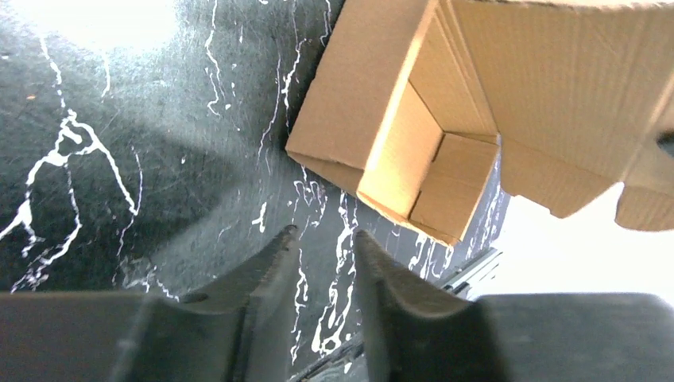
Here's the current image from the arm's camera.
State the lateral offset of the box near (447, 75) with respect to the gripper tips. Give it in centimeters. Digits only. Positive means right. 7.5
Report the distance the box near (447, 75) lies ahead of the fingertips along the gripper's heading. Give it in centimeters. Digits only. 11.2
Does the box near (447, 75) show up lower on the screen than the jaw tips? no
